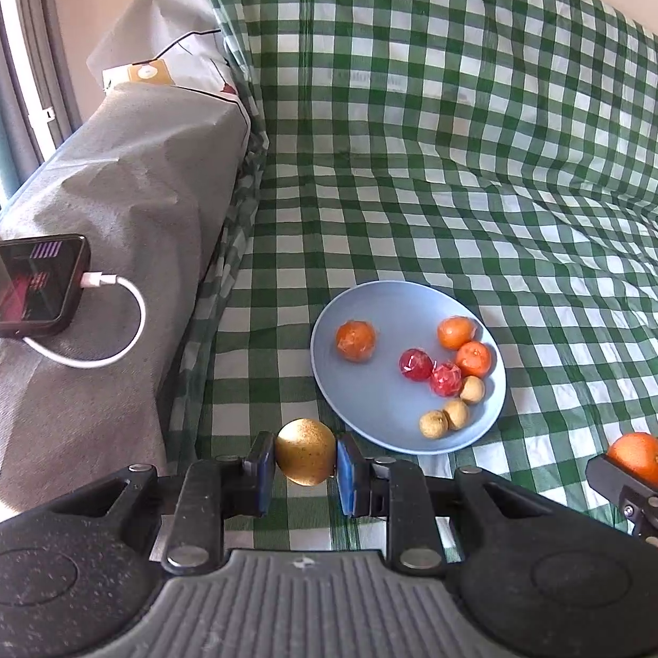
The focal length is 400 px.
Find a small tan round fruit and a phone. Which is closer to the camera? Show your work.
Small tan round fruit: at (305, 446), depth: about 13.5 cm
Phone: at (19, 287), depth: about 20.0 cm
Compare the depths: 13.5 < 20.0
Closer: small tan round fruit
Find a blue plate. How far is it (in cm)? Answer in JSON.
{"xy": [370, 395], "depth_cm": 36.2}
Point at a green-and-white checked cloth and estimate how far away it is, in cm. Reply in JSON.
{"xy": [523, 156], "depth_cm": 59.1}
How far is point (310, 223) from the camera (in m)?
0.505
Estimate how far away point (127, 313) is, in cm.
22.9
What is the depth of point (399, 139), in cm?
58.4
